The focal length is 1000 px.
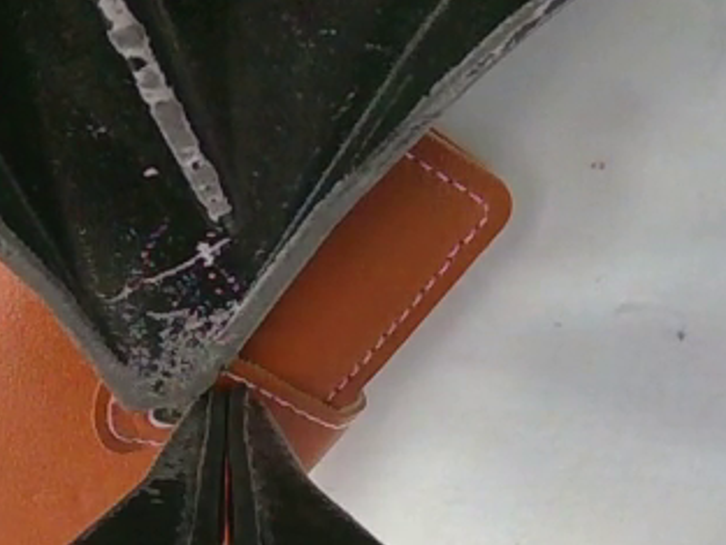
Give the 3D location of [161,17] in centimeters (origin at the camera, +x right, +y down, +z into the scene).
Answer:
(-1.9, -2.3, 9.1)

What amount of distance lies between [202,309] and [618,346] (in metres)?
0.089

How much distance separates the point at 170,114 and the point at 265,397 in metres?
0.059

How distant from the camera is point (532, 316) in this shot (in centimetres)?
17.7

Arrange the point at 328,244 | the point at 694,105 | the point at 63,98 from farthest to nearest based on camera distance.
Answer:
the point at 694,105
the point at 328,244
the point at 63,98

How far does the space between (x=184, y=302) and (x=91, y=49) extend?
0.036m

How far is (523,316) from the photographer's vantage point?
17.7 cm

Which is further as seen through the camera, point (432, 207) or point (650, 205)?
point (650, 205)

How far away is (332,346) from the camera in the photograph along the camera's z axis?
148mm

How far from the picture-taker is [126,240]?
11.0 centimetres

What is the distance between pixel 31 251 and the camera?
103mm

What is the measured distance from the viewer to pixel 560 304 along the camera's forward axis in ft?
0.580

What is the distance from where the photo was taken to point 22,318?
0.138m

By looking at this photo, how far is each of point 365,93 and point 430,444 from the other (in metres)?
0.098

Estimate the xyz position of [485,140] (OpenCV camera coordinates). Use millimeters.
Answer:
(19, -21, 163)

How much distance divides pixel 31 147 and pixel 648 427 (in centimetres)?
13.1

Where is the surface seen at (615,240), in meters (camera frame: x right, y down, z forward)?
(0.041, -0.005, 0.173)

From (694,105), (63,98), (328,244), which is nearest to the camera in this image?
(63,98)

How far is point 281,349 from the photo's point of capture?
0.146 m

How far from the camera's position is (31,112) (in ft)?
0.311

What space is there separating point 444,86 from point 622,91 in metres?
0.073

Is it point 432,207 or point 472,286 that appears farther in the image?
point 472,286
